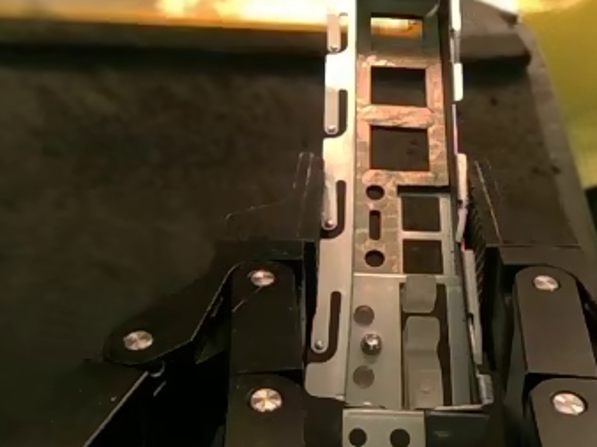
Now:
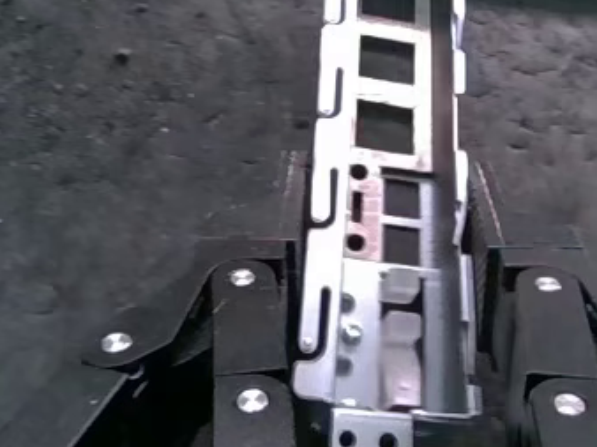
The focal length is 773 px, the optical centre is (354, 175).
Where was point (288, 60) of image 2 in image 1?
[296, 115]
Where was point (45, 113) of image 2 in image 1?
[188, 141]
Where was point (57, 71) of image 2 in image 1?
[192, 123]
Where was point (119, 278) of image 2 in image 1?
[221, 206]
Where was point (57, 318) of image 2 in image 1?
[197, 220]
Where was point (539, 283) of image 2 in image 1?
on the gripper
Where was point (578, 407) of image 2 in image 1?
on the gripper
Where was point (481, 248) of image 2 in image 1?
on the gripper
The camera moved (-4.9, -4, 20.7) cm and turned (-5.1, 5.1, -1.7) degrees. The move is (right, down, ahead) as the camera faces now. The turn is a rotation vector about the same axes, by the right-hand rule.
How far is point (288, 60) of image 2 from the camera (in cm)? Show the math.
Match in image 1: (296, 115)
Lens distortion: small
Corrected for the turn = (296, 115) rotated by (5.1, -5.1, 1.7) degrees = (228, 41)
Shift in x = 228 - 288 = -60 px
Pixels from centre = 228 - 354 = -126 px
Depth = (focal length * move right - pixels from centre * move ahead) / shift = (773 * (-4.9) - (-126) * 20.7) / (-60) = (-3787.7 - (-2608.2)) / (-60) = -1179.5 / (-60) = 19.7 cm
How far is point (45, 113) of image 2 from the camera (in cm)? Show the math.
Match in image 1: (188, 141)
Lens distortion: small
Corrected for the turn = (188, 141) rotated by (5.1, -5.1, 1.7) degrees = (115, 64)
Shift in x = 115 - 45 = 70 px
Pixels from centre = 115 - 354 = -239 px
Depth = (focal length * move right - pixels from centre * move ahead) / shift = (773 * (-4.9) - (-239) * 20.7) / 70 = (-3787.7 - (-4947.3)) / 70 = 1159.6 / 70 = 16.6 cm
